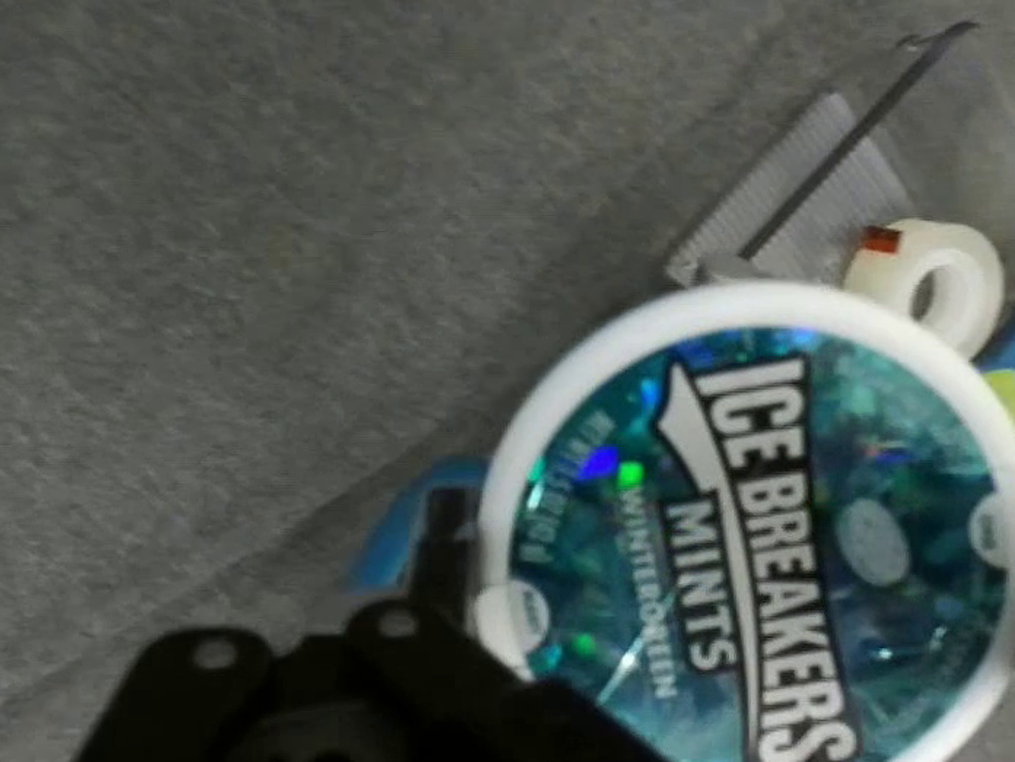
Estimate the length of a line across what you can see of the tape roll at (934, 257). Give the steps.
True size ≈ 5.4 cm
Opposite edges: (866, 235), (1000, 309)
Apparent size = √((1000 − 866)² + (309 − 235)²) = 153 px
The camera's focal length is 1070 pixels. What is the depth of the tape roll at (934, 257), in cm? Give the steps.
Distance from the camera = focal length × true size ÷ apparent size = 1070 × 5.4 ÷ 153 = 37.8 cm
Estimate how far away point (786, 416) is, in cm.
14.1
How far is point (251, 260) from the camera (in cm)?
30.3
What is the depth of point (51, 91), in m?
0.272
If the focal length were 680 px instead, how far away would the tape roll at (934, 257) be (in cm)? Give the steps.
Distance from the camera = focal length × true size ÷ apparent size = 680 × 5.4 ÷ 153 = 24.0 cm
